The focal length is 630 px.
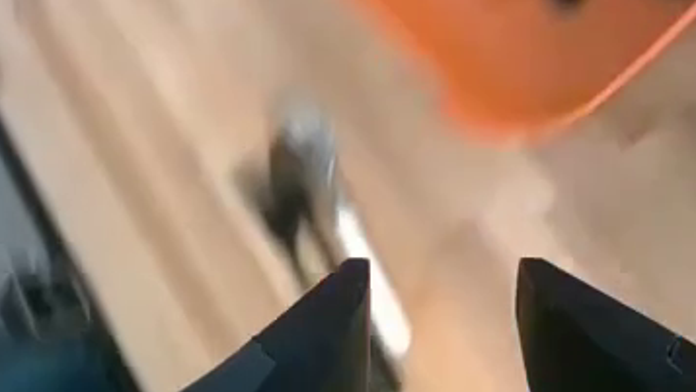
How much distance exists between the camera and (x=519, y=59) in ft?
1.085

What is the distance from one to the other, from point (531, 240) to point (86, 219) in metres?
0.328

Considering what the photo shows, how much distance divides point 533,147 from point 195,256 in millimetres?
238

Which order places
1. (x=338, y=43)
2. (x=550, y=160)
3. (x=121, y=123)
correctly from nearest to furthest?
(x=550, y=160) → (x=338, y=43) → (x=121, y=123)

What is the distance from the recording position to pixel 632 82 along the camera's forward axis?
30.5cm

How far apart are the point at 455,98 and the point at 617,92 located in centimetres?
10.7

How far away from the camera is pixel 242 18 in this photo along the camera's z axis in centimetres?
41.6

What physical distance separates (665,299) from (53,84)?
450mm

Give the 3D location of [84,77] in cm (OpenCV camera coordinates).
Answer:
(-19.3, -8.9, 48.4)

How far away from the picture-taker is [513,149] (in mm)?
336

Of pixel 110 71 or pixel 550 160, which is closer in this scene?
pixel 550 160

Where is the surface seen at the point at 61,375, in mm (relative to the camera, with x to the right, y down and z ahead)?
(-203, 127, 470)

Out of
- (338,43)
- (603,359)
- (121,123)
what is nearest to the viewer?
(603,359)

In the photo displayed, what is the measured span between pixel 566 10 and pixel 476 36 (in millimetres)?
49

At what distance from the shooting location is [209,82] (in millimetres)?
430

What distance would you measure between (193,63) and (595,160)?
0.268 m

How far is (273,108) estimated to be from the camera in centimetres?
40.7

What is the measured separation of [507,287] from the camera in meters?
0.345

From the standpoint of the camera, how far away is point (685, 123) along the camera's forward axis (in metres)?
0.295

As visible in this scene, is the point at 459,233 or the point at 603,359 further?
the point at 459,233

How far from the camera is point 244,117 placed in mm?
418

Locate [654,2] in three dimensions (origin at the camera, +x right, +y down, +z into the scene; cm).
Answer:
(15.0, -9.5, 29.9)

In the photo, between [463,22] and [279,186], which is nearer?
[463,22]
